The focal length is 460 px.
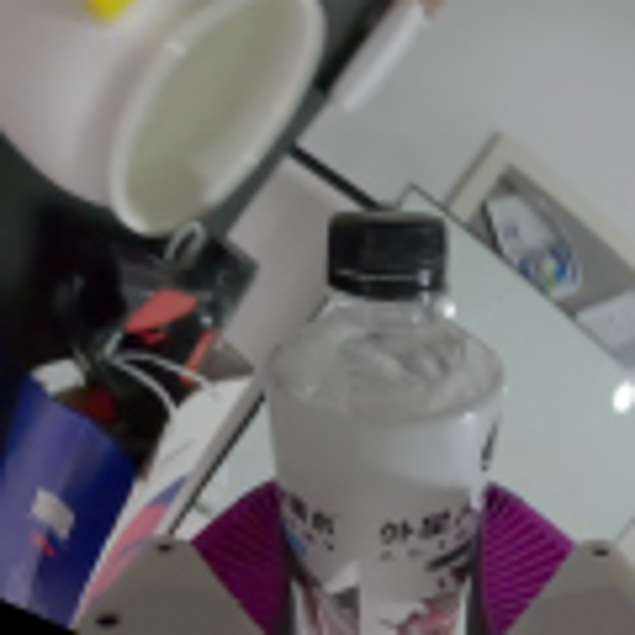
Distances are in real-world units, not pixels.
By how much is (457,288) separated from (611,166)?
2.644ft

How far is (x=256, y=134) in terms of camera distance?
15.4 centimetres

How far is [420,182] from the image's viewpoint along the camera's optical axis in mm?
1162

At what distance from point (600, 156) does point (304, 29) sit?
1.33m

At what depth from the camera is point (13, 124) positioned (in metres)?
0.10

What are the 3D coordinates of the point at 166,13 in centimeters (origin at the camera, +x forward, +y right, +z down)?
(7.6, -3.4, -6.2)

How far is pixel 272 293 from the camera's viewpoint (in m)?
1.19

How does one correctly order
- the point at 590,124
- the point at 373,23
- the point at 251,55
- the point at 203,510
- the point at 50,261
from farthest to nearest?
the point at 590,124 → the point at 203,510 → the point at 373,23 → the point at 50,261 → the point at 251,55

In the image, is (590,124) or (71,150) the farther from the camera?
(590,124)

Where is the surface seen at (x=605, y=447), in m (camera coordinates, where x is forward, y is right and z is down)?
(0.818, 0.601, 0.286)

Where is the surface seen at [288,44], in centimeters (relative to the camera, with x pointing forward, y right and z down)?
(12.7, -1.2, -8.5)

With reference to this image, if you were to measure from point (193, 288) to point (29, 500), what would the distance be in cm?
22.7

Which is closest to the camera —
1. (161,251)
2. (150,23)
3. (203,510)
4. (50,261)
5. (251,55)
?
(150,23)

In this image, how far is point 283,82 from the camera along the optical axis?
141mm

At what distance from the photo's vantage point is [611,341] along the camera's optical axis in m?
1.12

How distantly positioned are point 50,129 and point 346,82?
0.37 m

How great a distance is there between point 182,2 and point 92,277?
0.23 meters

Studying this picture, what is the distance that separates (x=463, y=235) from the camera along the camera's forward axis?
73.6 centimetres

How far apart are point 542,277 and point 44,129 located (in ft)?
4.04

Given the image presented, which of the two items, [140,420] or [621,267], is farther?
[621,267]

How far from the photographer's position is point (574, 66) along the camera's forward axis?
1081 millimetres

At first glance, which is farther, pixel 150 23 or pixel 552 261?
pixel 552 261

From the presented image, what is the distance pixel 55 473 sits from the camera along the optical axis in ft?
0.93
